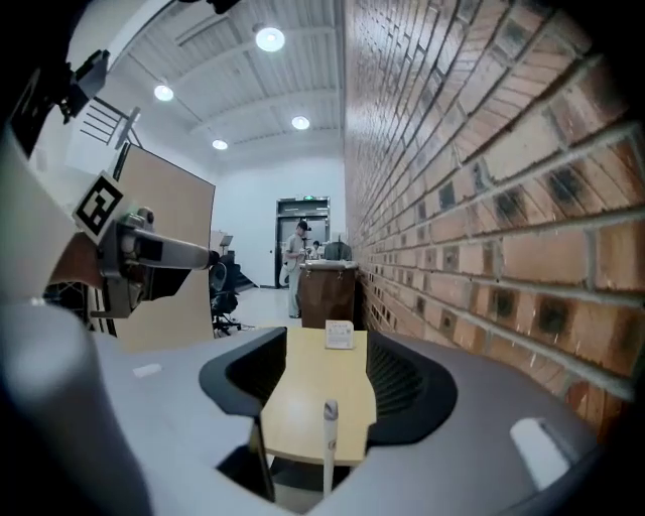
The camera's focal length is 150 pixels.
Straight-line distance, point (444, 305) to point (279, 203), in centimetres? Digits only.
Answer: 561.3
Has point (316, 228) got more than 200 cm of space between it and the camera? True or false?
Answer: True.
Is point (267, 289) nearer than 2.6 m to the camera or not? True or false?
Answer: False.
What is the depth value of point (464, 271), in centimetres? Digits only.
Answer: 20.1
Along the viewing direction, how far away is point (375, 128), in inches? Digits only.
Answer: 26.1
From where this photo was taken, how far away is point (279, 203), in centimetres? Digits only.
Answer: 515.2
